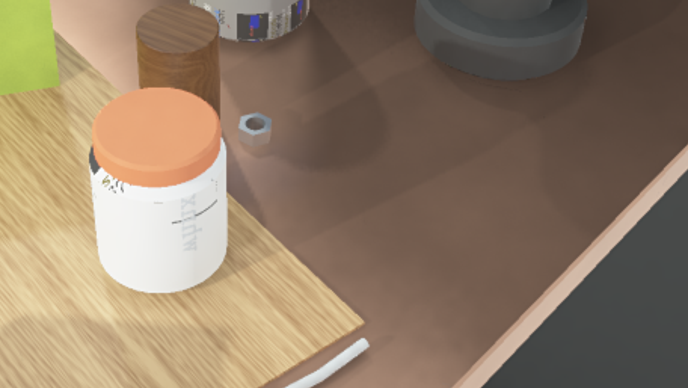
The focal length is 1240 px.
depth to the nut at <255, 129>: 30.7 inches
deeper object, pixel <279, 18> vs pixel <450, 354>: pixel <279, 18>
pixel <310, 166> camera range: 29.9 inches
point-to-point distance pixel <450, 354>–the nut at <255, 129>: 8.1 inches
